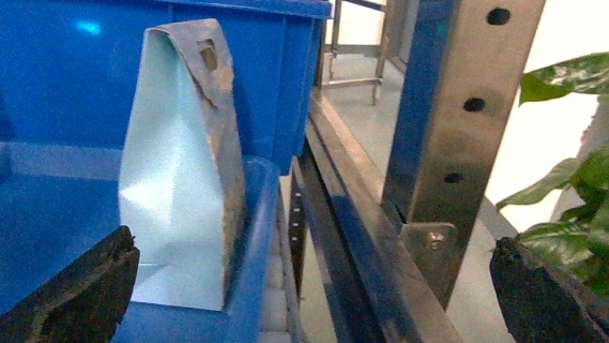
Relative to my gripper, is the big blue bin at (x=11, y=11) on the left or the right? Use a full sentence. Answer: From the hand's current position, the big blue bin at (x=11, y=11) is to the left.
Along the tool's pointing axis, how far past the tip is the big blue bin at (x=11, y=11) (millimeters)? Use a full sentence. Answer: Projected onto the approach axis, the distance from the fingertips to the big blue bin at (x=11, y=11) comes to 299 mm.
